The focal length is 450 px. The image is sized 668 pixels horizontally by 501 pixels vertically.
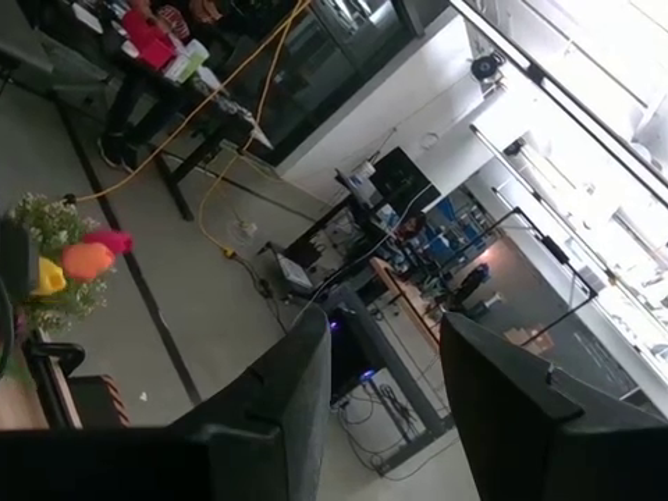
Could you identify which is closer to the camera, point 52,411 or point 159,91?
point 52,411

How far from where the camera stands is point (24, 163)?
7.426 feet

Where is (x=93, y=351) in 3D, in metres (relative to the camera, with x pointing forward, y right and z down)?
(1.860, -0.976, 0.411)

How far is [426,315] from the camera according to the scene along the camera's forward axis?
10.177 ft

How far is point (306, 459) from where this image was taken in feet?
0.247

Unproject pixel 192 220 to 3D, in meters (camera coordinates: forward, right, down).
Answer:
(3.234, -0.999, -0.213)

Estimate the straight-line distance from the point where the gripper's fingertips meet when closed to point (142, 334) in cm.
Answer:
225.6

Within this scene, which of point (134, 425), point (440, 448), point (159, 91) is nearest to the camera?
point (134, 425)

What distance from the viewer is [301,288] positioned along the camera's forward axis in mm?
3561

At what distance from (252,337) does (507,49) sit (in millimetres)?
2347

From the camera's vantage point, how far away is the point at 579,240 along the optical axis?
4572mm

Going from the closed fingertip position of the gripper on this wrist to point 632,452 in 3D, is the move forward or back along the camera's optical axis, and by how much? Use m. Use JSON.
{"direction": "back", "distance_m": 0.065}

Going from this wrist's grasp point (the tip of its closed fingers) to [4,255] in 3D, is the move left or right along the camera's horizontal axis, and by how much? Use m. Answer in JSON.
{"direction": "left", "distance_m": 0.267}

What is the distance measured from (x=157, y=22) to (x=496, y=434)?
8.888ft

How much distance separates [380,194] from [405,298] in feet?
2.808

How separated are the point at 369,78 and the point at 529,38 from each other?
1.774 metres

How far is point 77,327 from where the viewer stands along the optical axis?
6.139ft

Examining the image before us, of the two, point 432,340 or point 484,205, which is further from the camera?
point 484,205

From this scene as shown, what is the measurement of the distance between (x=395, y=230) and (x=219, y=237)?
52.21 inches

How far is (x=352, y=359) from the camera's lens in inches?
114.69

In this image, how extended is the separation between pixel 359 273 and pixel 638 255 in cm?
291.5

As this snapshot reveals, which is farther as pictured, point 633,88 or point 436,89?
point 436,89

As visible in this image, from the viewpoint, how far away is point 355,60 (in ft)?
16.391

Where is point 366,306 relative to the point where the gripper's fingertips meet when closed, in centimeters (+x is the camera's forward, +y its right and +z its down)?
(314.2, 22.4, 38.7)

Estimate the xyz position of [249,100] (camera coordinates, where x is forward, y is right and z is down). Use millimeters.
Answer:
(3315, -613, -1094)

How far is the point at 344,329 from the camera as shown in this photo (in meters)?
2.996

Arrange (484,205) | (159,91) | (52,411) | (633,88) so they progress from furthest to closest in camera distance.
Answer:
(484,205)
(633,88)
(159,91)
(52,411)
